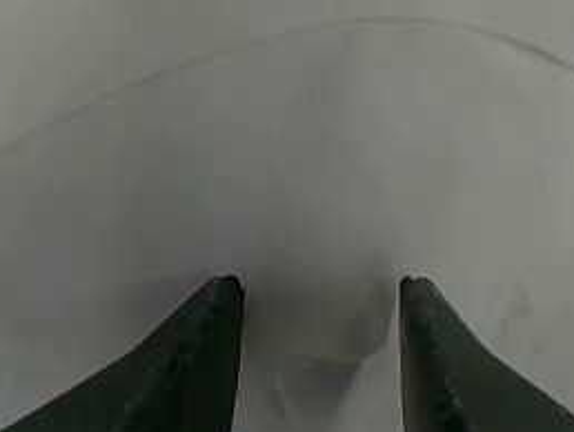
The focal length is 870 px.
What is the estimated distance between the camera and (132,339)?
15.4cm

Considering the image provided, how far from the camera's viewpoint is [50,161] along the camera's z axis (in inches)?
5.64

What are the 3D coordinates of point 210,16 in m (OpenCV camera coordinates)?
(-0.012, -0.032, 0.140)

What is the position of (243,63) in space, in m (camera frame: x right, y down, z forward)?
(-0.007, -0.025, 0.143)

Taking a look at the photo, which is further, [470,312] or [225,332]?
[470,312]

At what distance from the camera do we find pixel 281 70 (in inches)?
5.68

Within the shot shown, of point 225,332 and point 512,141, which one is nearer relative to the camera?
point 225,332

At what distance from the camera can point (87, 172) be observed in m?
0.145

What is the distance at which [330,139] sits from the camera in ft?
0.488

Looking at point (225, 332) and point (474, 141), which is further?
point (474, 141)

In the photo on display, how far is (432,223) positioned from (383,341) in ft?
0.079

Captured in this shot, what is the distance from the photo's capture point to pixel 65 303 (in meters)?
0.150

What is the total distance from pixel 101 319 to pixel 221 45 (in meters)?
0.051

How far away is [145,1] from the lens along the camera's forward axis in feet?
0.453

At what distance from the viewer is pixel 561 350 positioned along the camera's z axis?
16.8 centimetres

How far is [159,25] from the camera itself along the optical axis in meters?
0.139

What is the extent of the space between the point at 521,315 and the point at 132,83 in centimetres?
8.4

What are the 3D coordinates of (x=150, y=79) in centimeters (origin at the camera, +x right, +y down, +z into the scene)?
(-2.2, -2.2, 14.2)

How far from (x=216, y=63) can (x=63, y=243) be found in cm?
3.9

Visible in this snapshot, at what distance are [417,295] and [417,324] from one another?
0.013m

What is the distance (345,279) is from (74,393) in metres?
0.068
